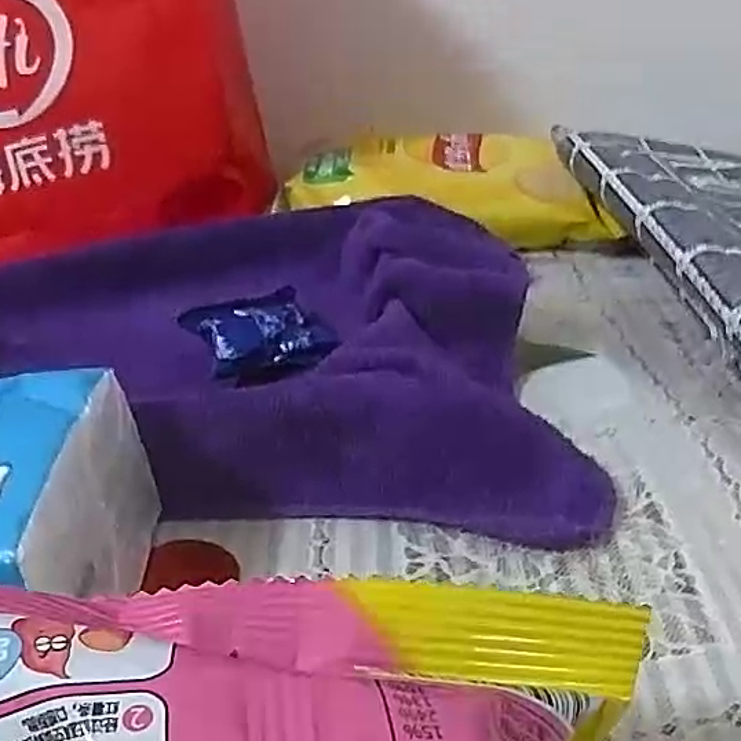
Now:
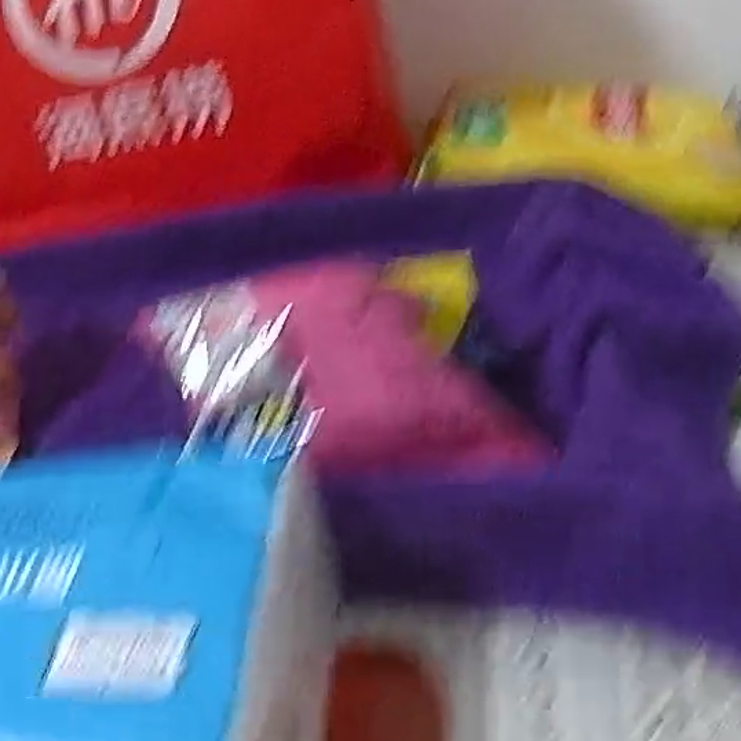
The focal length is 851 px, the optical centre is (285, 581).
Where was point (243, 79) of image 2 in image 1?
[121, 129]
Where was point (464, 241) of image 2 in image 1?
[308, 260]
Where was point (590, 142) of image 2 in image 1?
[428, 176]
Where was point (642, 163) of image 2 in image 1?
[474, 188]
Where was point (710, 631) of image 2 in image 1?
[474, 514]
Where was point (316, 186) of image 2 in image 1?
[183, 220]
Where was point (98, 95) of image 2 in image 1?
[1, 144]
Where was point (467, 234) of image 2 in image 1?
[310, 254]
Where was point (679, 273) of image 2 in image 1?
[472, 250]
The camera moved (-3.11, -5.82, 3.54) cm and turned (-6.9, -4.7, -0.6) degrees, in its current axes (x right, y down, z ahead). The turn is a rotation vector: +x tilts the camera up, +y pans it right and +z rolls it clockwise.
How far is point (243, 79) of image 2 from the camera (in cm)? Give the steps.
In image 1: (121, 129)
Lens distortion: too large to triangulate
Estimated depth ≈ 31.7 cm
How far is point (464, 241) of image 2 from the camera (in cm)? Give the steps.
In image 1: (308, 260)
Lens distortion: too large to triangulate
Estimated depth ≈ 33.4 cm
